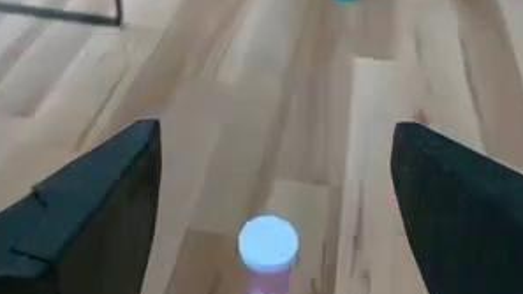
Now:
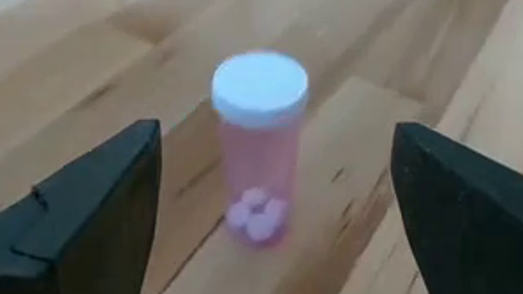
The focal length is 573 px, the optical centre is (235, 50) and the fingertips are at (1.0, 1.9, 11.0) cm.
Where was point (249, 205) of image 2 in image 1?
out of view
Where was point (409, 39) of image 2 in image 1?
[302, 134]
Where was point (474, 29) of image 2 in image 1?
[339, 111]
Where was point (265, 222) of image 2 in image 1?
out of view
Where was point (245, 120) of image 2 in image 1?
[261, 269]
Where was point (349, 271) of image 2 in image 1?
out of view
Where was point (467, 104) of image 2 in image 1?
[355, 178]
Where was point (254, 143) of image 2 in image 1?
[264, 279]
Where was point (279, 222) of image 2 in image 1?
out of view
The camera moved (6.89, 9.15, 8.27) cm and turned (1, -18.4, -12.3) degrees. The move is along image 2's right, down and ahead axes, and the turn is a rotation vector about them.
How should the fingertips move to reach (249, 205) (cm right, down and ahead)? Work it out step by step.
In image 1: out of view, so can't triangulate
Depth: about 17.5 cm
Right of the camera = (x - centre x) * depth / focal length = (249 - 235) * 17.5 / 573 = 0.4 cm
Down from the camera = (y - centre y) * depth / focal length = (205 - 50) * 17.5 / 573 = 4.7 cm
From the fingertips = (right, down, depth) - fingertips = (0.4, 4.7, 17.5) - (1.0, 1.9, 11.0) = (-0.6, 2.8, 6.5) cm
Between the fingers? no
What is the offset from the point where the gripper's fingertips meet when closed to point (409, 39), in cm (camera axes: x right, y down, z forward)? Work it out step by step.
In image 1: (302, 134)
Lens distortion: small
Corrected for the turn = (302, 134) rotated by (-1, 18.4, 12.3) degrees = (478, 187)
Disparity in y = 187 - 39 = 148 px
Pixels from centre = 187 - 50 = 137 px
Depth = (focal length * move down - pixels from centre * move ahead) / disparity = (573 * 9.15 - 137 * 8.27) / 148 = (5242.95 - 1132.99) / 148 = 4109.96 / 148 = 27.8 cm
Right of the camera = (x - centre x) * depth / focal length = (409 - 235) * 27.8 / 573 = 8.4 cm
Down from the camera = (y - centre y) * depth / focal length = (39 - 50) * 27.8 / 573 = -0.5 cm
From the fingertips = (right, down, depth) - fingertips = (8.4, -0.5, 27.8) - (1.0, 1.9, 11.0) = (7.4, -2.4, 16.8) cm
Between the fingers? no
